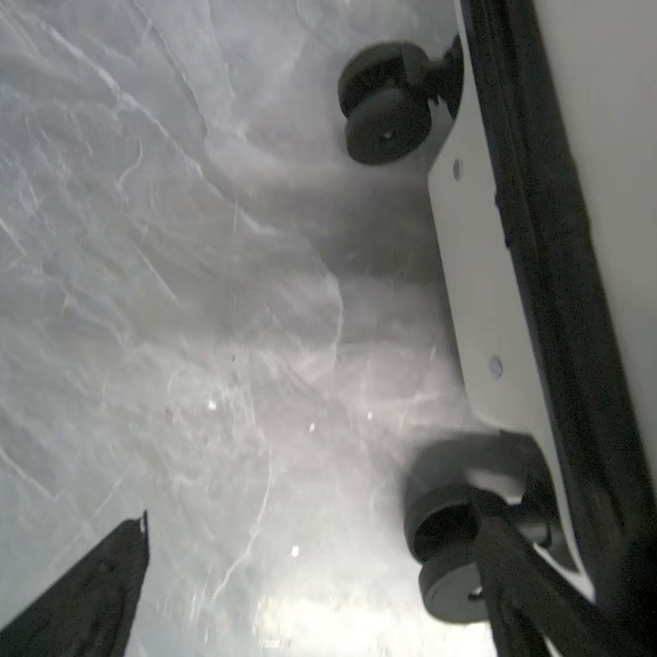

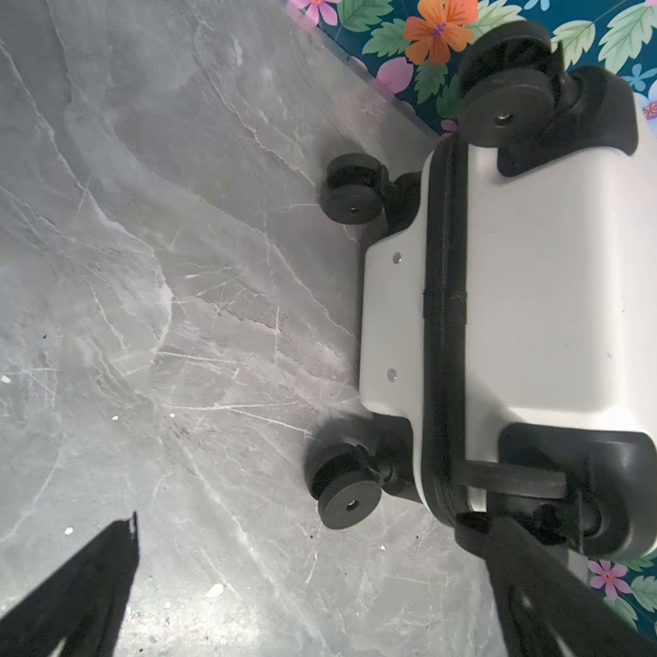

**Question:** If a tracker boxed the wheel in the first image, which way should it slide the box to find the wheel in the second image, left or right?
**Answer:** right

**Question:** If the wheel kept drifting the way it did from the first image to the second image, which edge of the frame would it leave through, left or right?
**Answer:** right

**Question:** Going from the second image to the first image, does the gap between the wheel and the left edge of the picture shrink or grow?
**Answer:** shrink

